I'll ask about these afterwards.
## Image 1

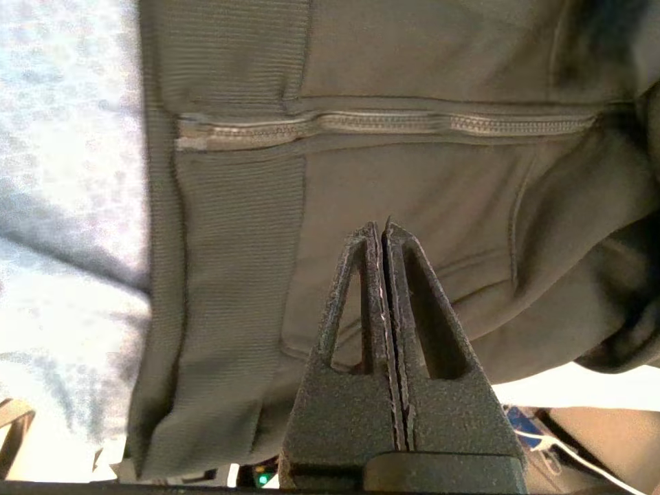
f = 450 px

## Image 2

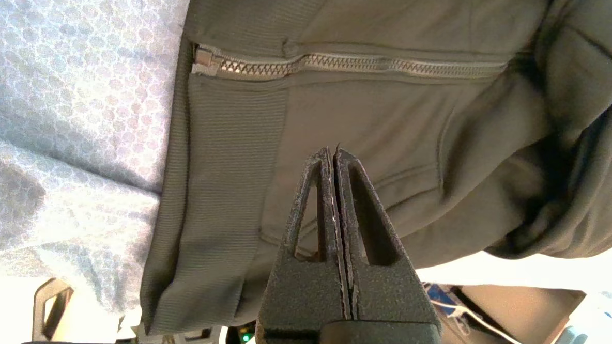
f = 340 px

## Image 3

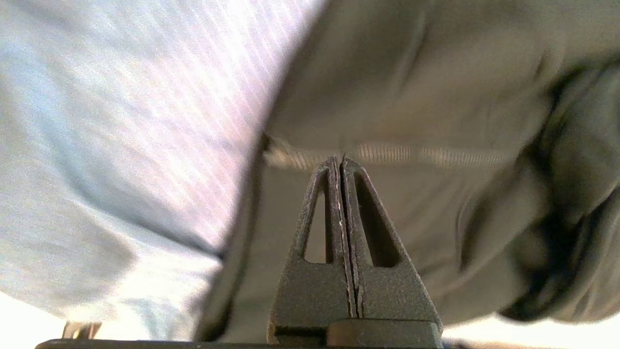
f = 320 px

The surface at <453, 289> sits 13.1 inches from the camera.
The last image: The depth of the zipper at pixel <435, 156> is 10.3 inches.
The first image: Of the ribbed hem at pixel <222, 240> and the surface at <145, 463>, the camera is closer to the ribbed hem at pixel <222, 240>.
